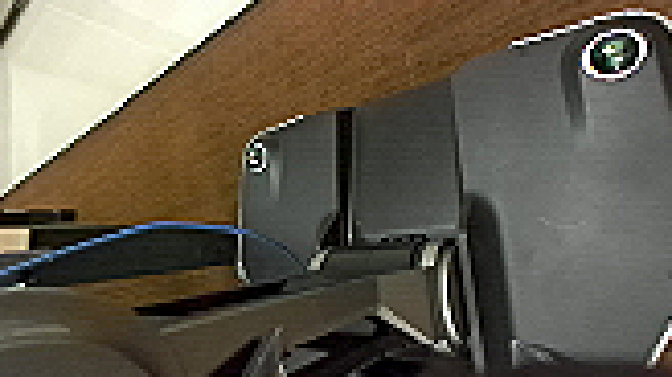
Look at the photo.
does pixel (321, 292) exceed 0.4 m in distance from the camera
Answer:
no
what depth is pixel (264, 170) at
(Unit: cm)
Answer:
~68.6 cm
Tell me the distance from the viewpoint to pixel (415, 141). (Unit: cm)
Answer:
~56.0 cm
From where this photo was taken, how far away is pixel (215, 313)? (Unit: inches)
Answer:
~7.5 in
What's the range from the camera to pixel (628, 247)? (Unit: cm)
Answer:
~37.0 cm
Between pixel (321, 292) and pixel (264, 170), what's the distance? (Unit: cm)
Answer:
~45.2 cm
